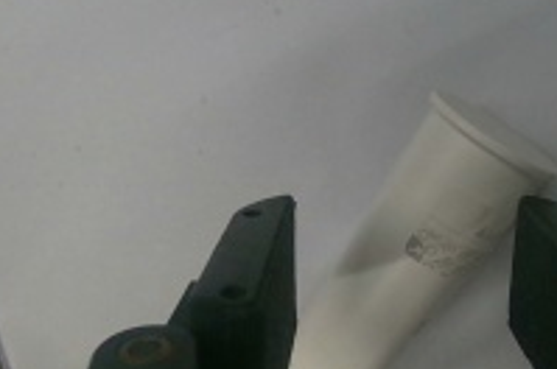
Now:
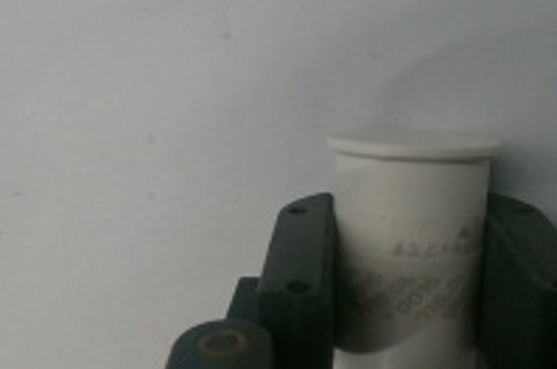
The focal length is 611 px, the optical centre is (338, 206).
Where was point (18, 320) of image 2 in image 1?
[71, 263]
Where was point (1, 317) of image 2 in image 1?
[55, 260]
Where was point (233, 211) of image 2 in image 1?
[275, 166]
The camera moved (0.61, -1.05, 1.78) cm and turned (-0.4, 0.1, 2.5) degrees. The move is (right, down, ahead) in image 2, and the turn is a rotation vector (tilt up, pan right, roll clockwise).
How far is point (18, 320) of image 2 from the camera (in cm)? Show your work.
Same point in image 1: (71, 263)
Lens distortion: small
With the camera's turn undone = (71, 263) rotated by (0.4, -0.1, -2.5) degrees = (73, 270)
Parallax in x = 73 − 18 = 55 px
Pixels from centre = 73 − 338 = -265 px
Depth = (focal length × move right − pixels from centre × move ahead) ÷ parallax = (611 × 0.61 − (-265) × 1.78) ÷ 55 = (372.71 − (-471.7)) ÷ 55 = 844.41 ÷ 55 = 15.4 cm
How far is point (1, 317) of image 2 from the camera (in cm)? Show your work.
Same point in image 1: (55, 260)
Lens distortion: small
With the camera's turn undone = (55, 260) rotated by (0.4, -0.1, -2.5) degrees = (56, 268)
Parallax in x = 56 − 1 = 55 px
Pixels from centre = 56 − 338 = -282 px
Depth = (focal length × move right − pixels from centre × move ahead) ÷ parallax = (611 × 0.61 − (-282) × 1.78) ÷ 55 = (372.71 − (-501.96)) ÷ 55 = 874.67 ÷ 55 = 15.9 cm
